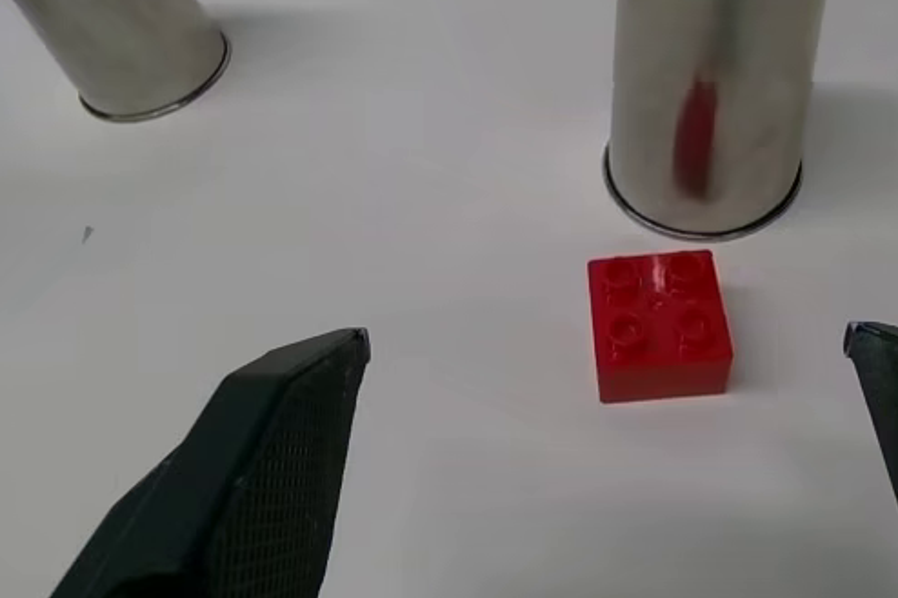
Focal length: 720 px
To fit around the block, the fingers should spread 3.1 centimeters.
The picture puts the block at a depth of 17.0 centimeters.
